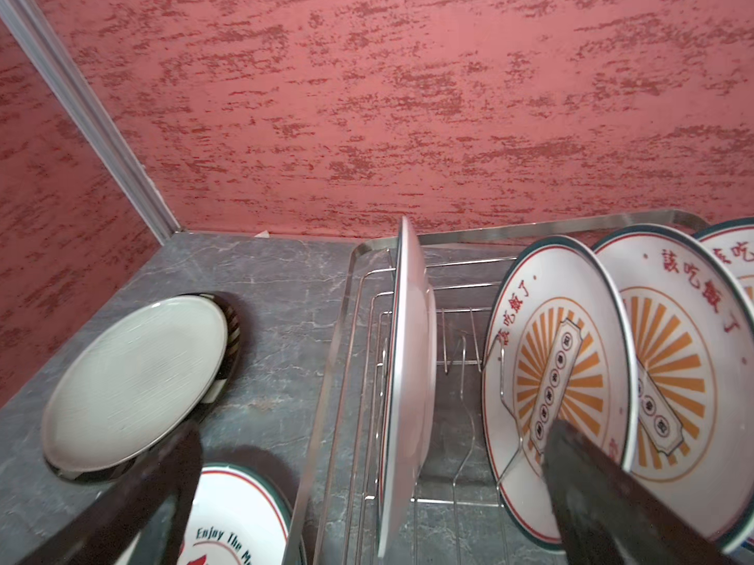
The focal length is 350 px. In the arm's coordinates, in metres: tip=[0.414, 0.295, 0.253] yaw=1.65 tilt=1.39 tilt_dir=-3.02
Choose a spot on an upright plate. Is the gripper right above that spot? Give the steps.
Upright plate: pixel (407, 373)
Going straight down, the gripper lands: below the picture
Gap right in the picture ≈ 0.010 m
Gap up in the picture ≈ 0.048 m
Picture right, in the arm's axes = (cos(yaw), sin(yaw)) = (cos(1.65), sin(1.65)) = (-0.079, 0.997)
Picture up, in the arm's axes = (-sin(yaw), cos(yaw)) = (-0.997, -0.079)
Move = gap right × picture right + gap up × picture up = 0.010 × (-0.079, 0.997) + 0.048 × (-0.997, -0.079) = (-0.049, 0.006) m
New position = tip + move = (0.414, 0.295) + (-0.049, 0.006) = (0.365, 0.301) m
Distance to move = √((-0.049)² + 0.006²) = 0.049 m
Lined up (within 0.02 m)? 0.049 ≥ 0.02, so no
